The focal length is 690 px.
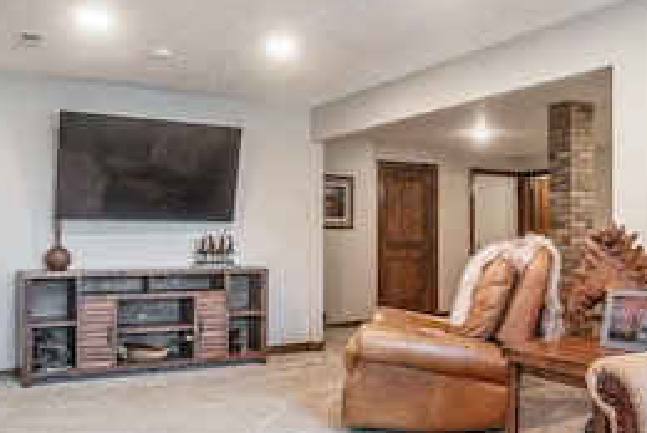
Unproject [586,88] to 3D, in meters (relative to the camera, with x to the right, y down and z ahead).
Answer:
(1.75, -0.85, 4.35)

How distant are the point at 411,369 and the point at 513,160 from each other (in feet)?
19.4

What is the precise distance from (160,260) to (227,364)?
1062 millimetres

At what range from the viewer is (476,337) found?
3.60 metres

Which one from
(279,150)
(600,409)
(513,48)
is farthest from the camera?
(279,150)

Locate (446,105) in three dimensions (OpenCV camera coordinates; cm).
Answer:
(89, -78, 481)

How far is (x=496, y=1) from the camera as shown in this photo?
347cm

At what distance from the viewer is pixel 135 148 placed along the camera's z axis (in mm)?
5866

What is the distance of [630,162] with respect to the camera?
3.28m

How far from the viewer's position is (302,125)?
669cm

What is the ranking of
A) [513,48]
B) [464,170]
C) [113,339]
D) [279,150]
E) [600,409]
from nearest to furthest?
1. [600,409]
2. [513,48]
3. [113,339]
4. [279,150]
5. [464,170]

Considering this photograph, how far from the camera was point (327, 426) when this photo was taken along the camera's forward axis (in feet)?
12.8

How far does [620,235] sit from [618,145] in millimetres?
724

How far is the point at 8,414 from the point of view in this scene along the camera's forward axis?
14.7ft

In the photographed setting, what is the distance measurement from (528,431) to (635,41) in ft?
7.06

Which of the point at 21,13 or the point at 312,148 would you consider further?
the point at 312,148

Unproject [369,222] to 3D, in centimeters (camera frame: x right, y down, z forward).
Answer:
(59, 8, 804)

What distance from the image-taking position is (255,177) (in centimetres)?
649

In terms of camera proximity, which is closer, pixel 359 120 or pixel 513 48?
pixel 513 48

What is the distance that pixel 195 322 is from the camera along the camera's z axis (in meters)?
5.80

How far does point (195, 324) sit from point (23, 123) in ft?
6.60

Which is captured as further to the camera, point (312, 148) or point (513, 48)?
point (312, 148)

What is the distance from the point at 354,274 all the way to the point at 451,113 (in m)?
3.11
